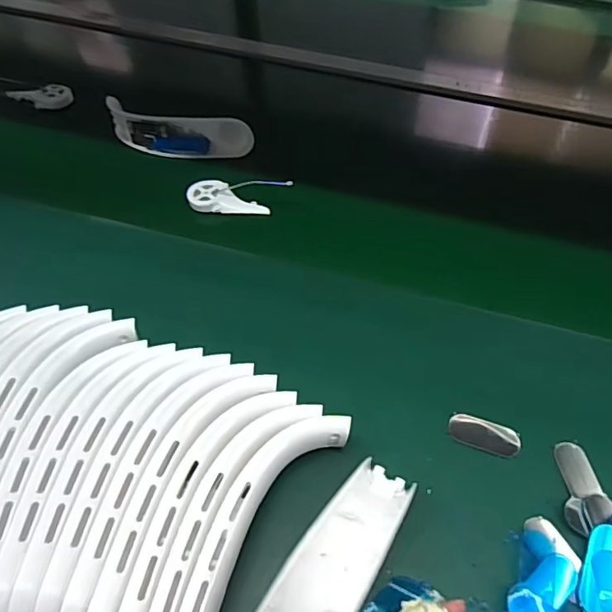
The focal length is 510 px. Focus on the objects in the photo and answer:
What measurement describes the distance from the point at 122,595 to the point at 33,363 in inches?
7.61

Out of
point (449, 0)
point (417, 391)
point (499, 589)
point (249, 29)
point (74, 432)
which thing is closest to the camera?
point (499, 589)

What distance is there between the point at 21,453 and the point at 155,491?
0.099 m

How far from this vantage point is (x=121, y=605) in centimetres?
32.5

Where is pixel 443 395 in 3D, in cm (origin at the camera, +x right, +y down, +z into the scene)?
(12.2, 7.7, 43.6)

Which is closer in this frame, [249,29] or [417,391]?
[417,391]

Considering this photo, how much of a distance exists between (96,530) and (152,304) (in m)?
0.187

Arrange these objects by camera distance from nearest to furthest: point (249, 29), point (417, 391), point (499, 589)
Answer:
point (499, 589) → point (417, 391) → point (249, 29)

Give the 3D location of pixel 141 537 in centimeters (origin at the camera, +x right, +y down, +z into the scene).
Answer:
(-10.0, 14.4, 34.8)

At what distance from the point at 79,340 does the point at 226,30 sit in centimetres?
139.2

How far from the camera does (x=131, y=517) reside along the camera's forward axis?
357mm

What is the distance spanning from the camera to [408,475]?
0.396 m

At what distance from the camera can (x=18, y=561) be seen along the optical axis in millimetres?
345

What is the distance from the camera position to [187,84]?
1.352m

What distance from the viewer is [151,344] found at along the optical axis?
0.446m

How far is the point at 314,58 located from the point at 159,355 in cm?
51.7

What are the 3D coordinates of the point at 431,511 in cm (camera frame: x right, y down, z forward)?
(9.7, 15.5, 38.8)

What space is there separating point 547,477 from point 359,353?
0.182 meters

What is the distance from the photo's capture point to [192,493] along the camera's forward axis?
0.363 meters

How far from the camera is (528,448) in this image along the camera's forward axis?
40.3 cm

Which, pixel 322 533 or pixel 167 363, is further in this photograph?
pixel 167 363

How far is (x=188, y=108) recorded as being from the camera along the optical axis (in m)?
1.413

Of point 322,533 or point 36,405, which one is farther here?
point 36,405
